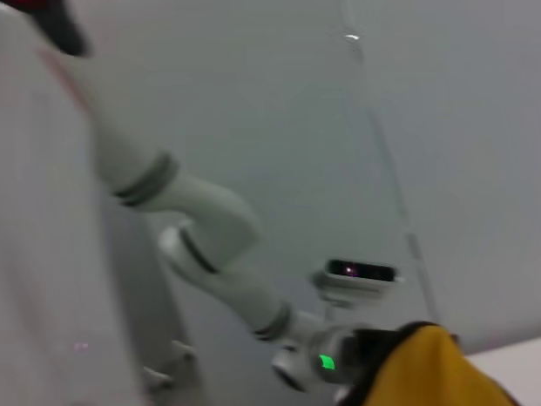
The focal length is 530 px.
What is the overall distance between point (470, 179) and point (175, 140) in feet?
1.540

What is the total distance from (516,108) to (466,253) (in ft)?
0.777

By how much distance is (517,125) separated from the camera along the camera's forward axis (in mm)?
811

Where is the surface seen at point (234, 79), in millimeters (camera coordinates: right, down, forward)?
(-56, -192, 824)

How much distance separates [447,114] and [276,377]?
0.507 meters

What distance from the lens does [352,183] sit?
840mm

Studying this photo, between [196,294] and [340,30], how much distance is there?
1.563ft

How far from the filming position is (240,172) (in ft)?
2.768

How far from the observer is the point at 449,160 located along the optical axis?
82.7 centimetres

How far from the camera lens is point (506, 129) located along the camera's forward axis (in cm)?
81.4

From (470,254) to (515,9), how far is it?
1.237 feet

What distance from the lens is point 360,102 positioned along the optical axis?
820 mm

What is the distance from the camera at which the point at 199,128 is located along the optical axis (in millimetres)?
837

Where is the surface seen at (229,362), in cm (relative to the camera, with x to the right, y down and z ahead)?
(-6.8, 26.6, 88.5)

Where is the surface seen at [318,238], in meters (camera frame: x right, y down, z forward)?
(0.078, 0.057, 0.854)

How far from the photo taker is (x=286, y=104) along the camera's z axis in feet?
2.708

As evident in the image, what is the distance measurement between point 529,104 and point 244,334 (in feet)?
1.887

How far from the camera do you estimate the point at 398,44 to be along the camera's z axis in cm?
80.4
